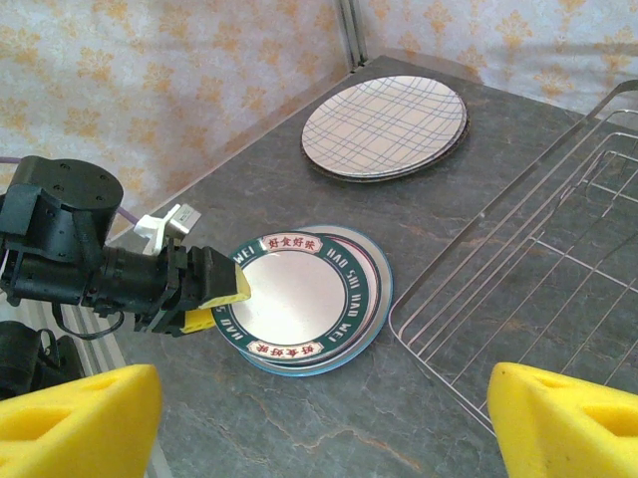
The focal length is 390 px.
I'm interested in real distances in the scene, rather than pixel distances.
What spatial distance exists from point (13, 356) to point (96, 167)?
0.237 metres

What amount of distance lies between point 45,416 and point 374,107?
0.653 m

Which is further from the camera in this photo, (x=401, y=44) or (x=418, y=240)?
(x=401, y=44)

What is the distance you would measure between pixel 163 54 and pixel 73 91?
152 mm

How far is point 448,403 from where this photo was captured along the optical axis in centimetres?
37.0

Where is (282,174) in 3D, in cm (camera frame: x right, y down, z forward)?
(-6.8, -10.2, 65.3)

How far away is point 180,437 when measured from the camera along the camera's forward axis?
41.6 centimetres

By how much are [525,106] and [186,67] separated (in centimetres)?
56.5

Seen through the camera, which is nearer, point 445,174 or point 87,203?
point 87,203

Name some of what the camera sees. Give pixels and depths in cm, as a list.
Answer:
- round green-bordered white plates (304,298): 46.2 cm
- grey stone counter (329,417): 39.0 cm

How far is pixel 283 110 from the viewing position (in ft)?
2.753

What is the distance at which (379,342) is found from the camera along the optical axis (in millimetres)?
426

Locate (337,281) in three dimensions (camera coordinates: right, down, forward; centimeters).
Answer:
(1.7, 5.5, 46.9)

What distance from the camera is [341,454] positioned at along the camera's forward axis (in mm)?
366

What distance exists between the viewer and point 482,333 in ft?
1.319

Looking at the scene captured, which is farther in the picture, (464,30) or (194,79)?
(194,79)

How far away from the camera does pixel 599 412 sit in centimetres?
7.0

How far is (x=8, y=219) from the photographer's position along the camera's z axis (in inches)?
10.63
